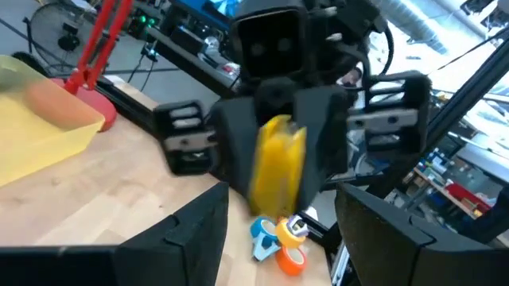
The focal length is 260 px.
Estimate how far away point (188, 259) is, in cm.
6.3
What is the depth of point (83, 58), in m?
0.478
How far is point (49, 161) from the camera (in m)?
0.362
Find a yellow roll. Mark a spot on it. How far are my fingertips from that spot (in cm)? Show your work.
Where the fingertips would meet: at (280, 190), depth: about 11.0 cm
Yellow roll: at (290, 241), depth: about 52.0 cm
Forward = object depth - fingertip depth = 52.0 - 11.0 = 41.0 cm
Right of the fingertips: about 5.9 cm
Down from the fingertips: about 17.4 cm
Total distance = sqrt(forward^2 + right^2 + down^2) = sqrt(41.0^2 + 5.9^2 + 17.4^2) = 44.9 cm
